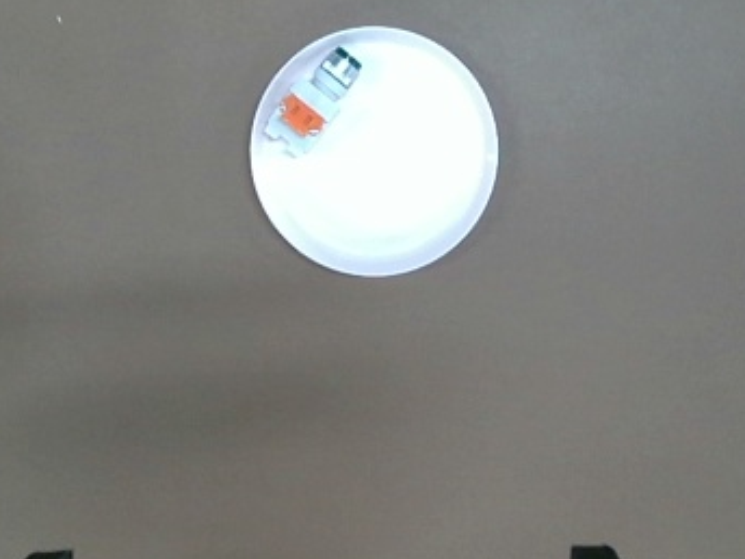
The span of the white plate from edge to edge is 18 centimetres.
